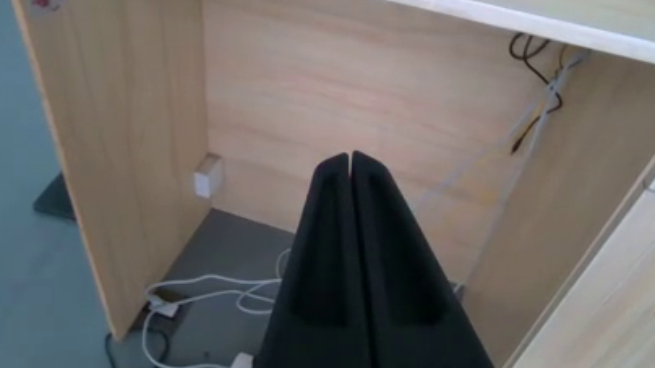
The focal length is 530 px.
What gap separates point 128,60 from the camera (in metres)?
0.898

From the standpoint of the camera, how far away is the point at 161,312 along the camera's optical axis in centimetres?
121.0

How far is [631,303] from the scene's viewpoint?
64.6cm

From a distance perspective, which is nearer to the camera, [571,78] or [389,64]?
[571,78]

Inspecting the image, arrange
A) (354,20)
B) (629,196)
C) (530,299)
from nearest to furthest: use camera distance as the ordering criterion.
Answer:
(629,196), (530,299), (354,20)

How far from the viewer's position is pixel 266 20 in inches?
41.61

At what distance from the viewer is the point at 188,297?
4.109 feet

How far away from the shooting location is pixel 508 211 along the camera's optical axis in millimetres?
1098

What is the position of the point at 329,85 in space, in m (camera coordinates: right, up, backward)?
(0.005, 0.205, -1.111)

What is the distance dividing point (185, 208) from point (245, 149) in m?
0.204

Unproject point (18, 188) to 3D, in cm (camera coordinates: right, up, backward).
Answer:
(-83.2, -1.3, -141.3)

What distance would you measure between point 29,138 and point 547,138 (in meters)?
1.384

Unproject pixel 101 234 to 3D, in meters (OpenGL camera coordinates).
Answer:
(-0.416, -0.093, -0.969)

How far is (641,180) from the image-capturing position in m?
0.558

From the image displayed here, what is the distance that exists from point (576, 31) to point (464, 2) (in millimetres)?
99

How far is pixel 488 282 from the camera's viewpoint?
109.8 cm

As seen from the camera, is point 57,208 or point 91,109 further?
point 57,208

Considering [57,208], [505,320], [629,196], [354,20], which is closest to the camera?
[629,196]

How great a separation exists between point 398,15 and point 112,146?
56.2cm

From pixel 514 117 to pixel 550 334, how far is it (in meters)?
0.468

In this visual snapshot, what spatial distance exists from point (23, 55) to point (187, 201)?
0.969 meters

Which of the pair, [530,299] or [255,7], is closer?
[530,299]

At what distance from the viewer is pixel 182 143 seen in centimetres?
117.0
